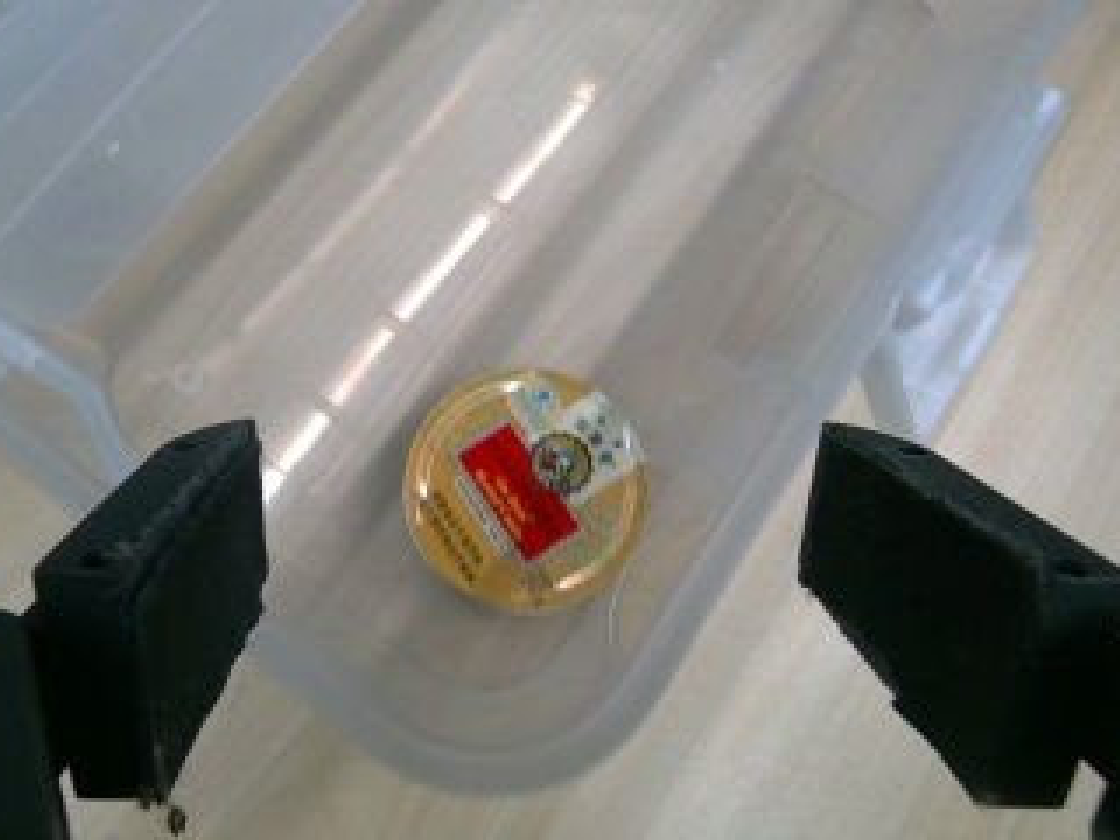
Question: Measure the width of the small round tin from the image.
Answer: 68 mm.

